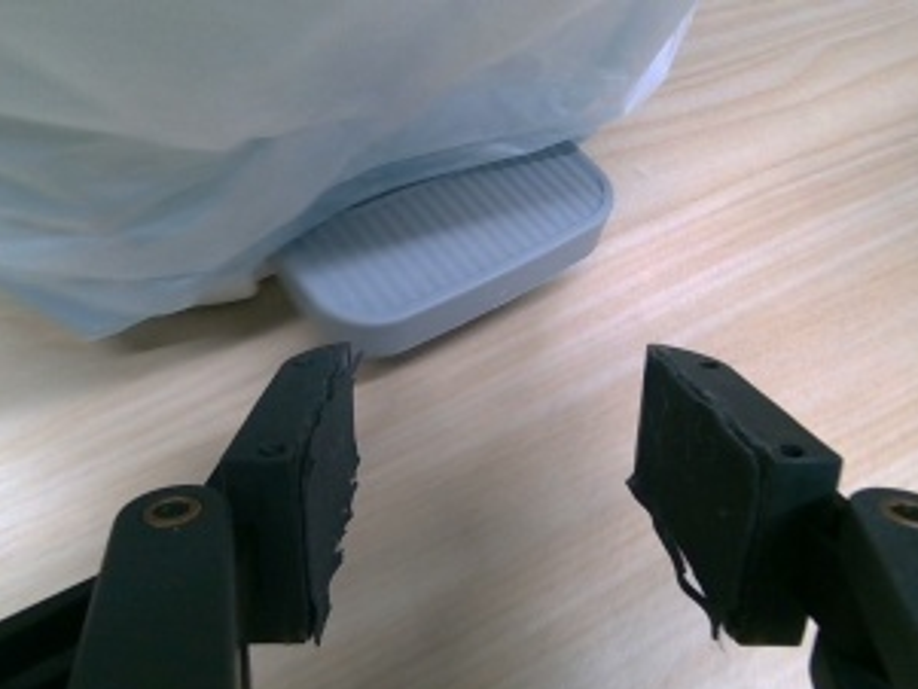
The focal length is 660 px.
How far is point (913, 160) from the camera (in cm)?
20.4
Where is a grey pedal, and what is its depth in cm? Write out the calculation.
Pixel: (452, 260)
Edges: (426, 184), (484, 312)
Size in the image = √((484 − 426)² + (312 − 184)²) = 141 px
True size ≈ 2.8 cm
Depth = focal length × true size / size in the image = 660 × 2.8 / 141 = 13.1 cm
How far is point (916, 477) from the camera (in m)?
0.147
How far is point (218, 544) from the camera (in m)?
0.063
